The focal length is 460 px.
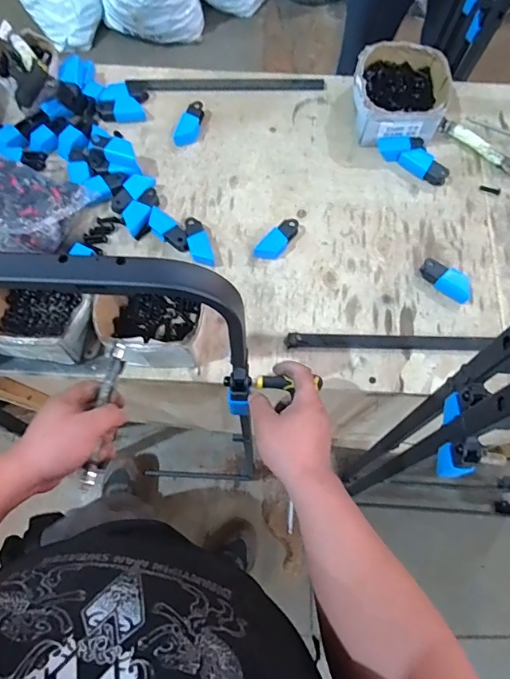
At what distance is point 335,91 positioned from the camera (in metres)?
0.901

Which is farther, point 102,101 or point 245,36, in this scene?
point 245,36

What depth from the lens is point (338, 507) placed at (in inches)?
17.24

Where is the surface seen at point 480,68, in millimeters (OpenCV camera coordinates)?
(1116, -1346, 2276)

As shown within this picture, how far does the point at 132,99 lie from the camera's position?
0.857 metres

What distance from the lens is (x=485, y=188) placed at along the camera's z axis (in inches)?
33.03

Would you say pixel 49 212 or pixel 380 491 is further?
pixel 380 491

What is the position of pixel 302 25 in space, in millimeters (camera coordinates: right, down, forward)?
(233, -1534, 2243)

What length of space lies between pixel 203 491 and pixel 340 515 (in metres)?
1.023

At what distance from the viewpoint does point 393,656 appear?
1.122ft

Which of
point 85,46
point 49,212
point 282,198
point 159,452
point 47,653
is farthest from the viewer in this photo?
point 85,46

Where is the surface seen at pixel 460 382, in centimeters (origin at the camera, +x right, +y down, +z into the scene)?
(26.1, 5.4, 58.2)

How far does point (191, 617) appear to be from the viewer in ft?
1.009

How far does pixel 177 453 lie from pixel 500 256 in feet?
3.403

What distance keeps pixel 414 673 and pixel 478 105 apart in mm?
969

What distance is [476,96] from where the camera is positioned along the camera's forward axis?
0.914 m

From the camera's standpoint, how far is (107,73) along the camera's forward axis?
0.907 meters

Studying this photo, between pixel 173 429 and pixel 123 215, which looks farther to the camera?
pixel 173 429

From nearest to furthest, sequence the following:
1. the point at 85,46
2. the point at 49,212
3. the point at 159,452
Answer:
the point at 49,212 < the point at 159,452 < the point at 85,46

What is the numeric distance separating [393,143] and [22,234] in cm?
65.2

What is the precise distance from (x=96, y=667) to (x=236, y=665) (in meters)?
0.086

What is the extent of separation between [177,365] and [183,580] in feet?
1.254

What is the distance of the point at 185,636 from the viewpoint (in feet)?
0.954
